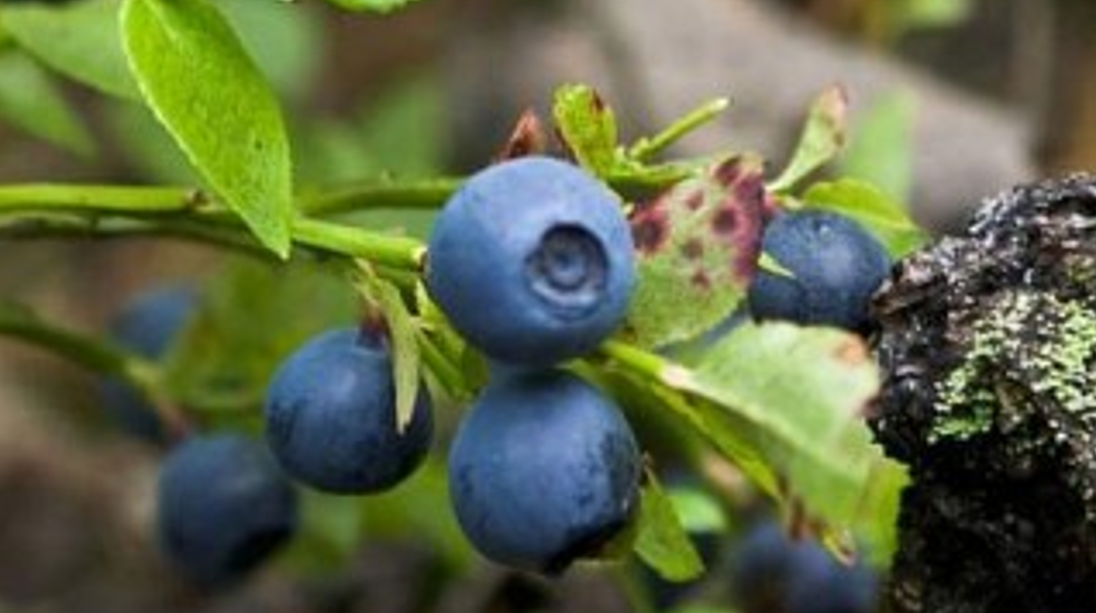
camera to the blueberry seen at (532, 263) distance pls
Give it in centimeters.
15.1
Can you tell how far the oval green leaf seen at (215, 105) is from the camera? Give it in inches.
6.3
